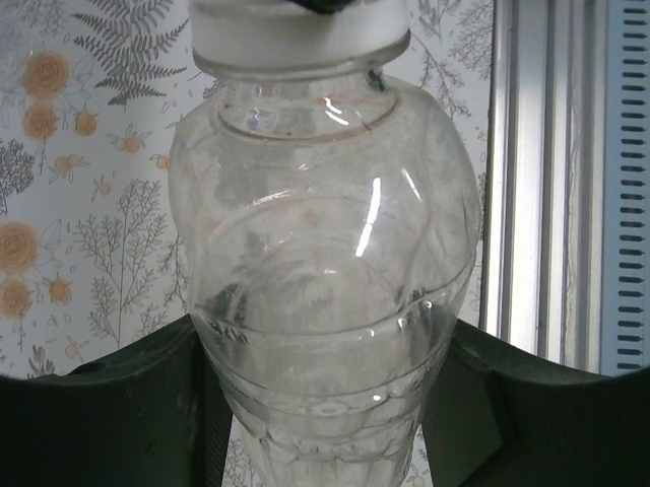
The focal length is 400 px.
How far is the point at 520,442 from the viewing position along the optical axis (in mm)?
59

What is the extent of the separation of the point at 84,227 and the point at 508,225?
1.119 feet

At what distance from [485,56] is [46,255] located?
39.5cm

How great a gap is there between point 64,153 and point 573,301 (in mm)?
428

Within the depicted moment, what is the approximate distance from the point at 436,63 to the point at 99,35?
0.933 ft

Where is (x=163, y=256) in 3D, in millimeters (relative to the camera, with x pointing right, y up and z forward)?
(-127, -10, 318)

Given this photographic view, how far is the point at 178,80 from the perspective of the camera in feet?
1.079

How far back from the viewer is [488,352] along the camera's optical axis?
0.084 metres

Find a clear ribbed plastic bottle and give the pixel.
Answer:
(325, 274)

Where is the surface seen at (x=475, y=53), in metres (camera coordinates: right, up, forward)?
(0.127, 0.157, 0.324)

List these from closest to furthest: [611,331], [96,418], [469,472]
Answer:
[96,418] < [469,472] < [611,331]

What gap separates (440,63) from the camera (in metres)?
0.324

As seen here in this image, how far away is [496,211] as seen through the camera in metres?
0.315

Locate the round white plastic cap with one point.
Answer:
(300, 36)

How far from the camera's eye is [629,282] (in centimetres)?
30.8

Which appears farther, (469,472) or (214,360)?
(214,360)

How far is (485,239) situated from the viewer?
31.4 cm

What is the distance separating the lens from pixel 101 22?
0.334 meters

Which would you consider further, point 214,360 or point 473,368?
point 214,360
